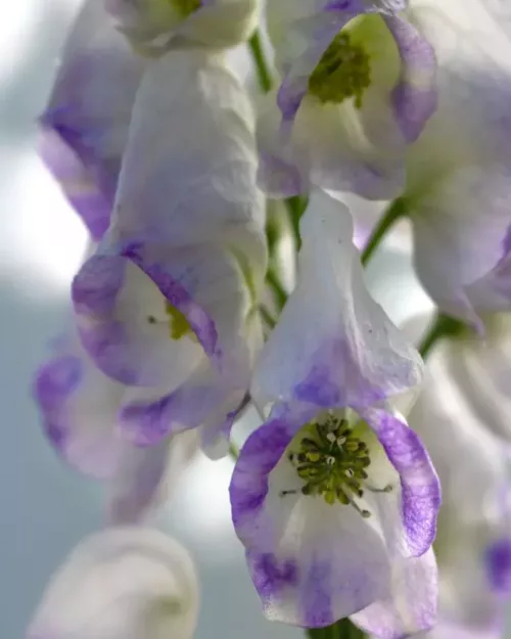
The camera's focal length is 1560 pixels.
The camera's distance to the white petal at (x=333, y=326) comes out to 14 centimeters.
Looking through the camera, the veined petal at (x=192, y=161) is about 14 centimeters away.
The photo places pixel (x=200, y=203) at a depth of 14 centimeters.
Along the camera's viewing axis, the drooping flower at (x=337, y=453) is 14 centimeters out.
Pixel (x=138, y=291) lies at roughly 15 centimeters from the camera.
